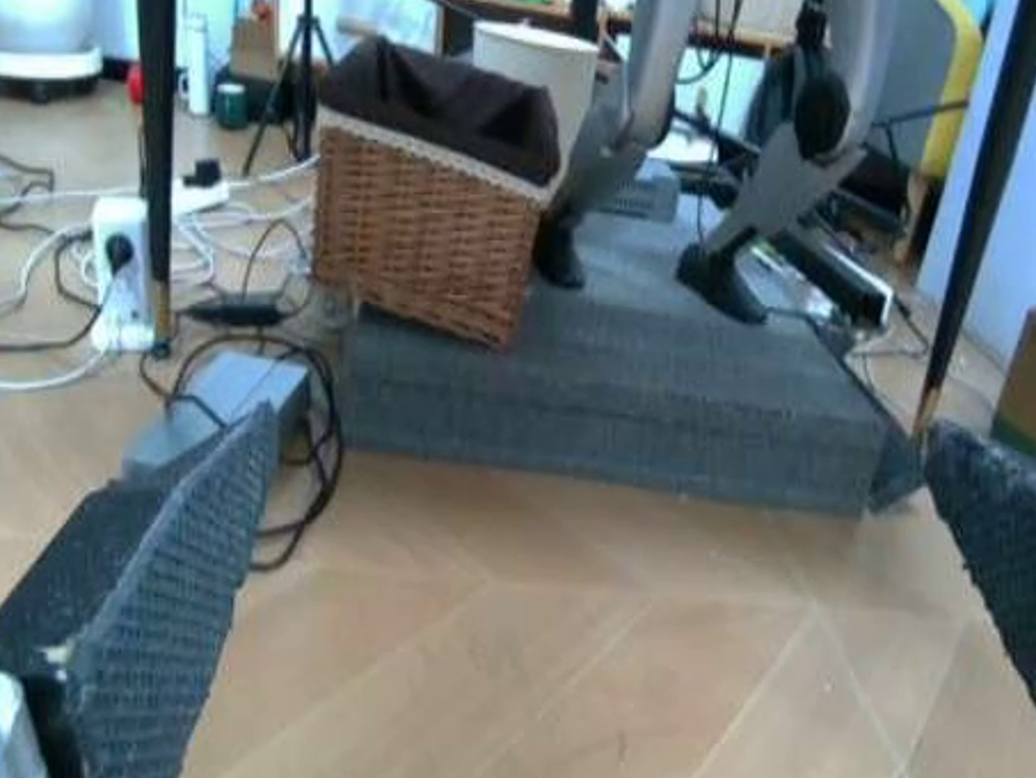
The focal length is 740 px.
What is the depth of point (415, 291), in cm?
101.6
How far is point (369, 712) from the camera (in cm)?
70.3
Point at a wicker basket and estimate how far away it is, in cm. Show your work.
Pixel: (424, 229)
Endpoints: (318, 197), (529, 267)
Size in the image = sqrt((529 - 318)^2 + (267 - 197)^2) = 222 px
Real size ≈ 28.7 cm
Depth = focal length * real size / size in the image = 740 * 28.7 / 222 = 95.7 cm
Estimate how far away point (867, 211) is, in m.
2.182
